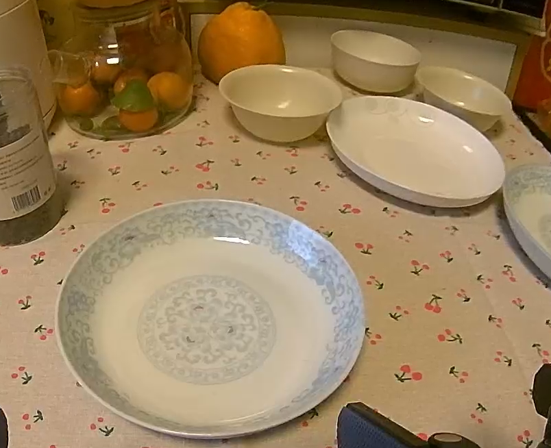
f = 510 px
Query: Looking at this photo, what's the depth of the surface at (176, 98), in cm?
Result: 47.8 cm.
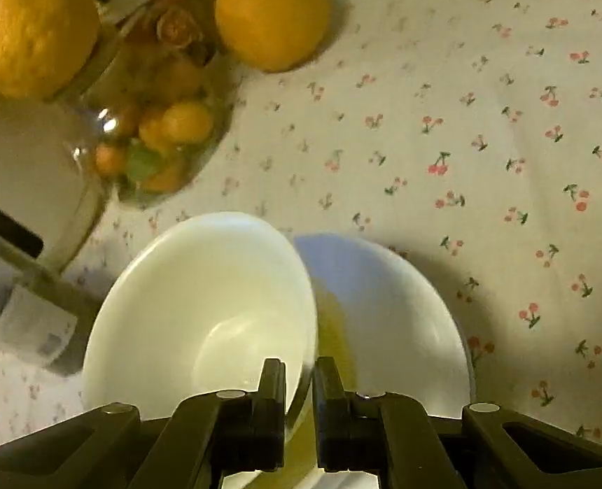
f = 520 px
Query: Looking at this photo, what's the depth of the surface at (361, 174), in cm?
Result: 33.7 cm.
